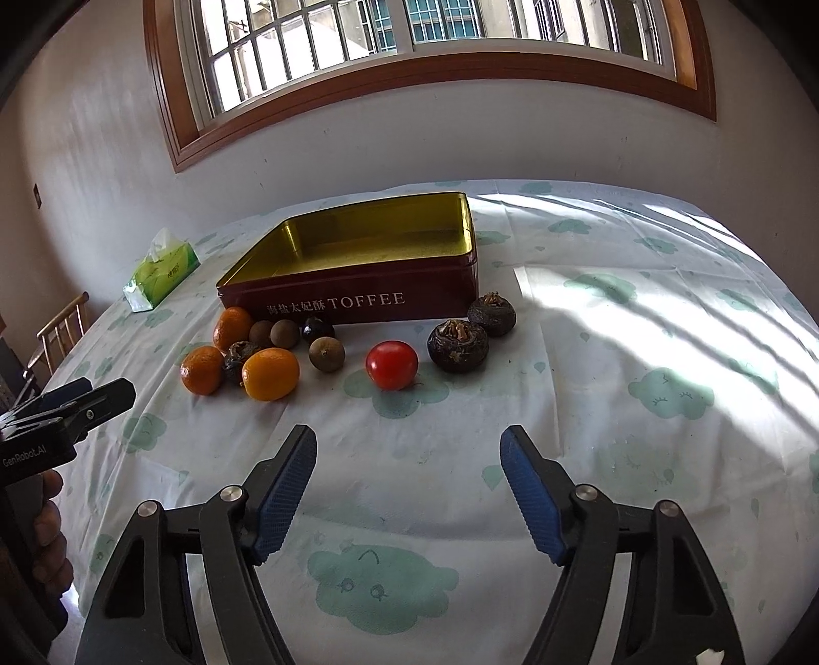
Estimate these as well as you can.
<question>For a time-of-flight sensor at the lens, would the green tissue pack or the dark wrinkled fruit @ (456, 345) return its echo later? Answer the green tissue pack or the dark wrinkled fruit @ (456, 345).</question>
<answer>The green tissue pack.</answer>
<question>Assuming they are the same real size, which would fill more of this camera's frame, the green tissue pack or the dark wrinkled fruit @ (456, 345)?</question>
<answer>The dark wrinkled fruit.</answer>
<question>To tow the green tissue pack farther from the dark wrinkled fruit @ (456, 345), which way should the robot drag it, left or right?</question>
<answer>Left.</answer>
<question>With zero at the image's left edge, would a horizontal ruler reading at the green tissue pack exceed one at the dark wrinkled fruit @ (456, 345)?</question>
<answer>No.</answer>
